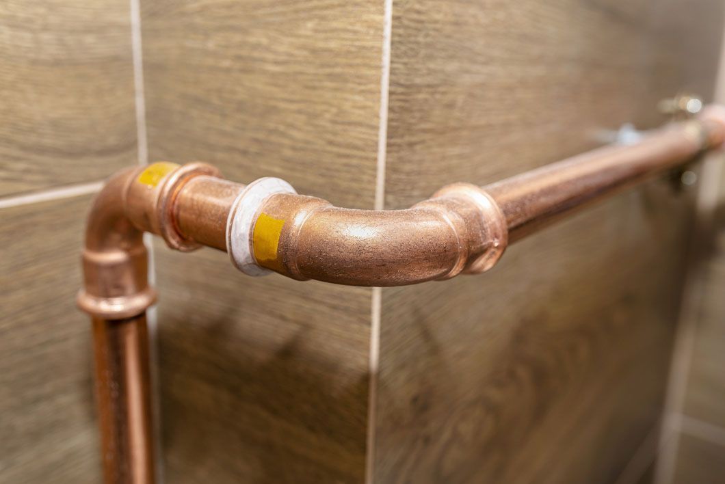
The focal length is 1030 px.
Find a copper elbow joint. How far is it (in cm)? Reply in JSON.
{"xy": [366, 237], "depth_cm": 31.1}
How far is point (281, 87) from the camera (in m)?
0.393
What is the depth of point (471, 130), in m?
0.426
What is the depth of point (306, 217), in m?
0.319
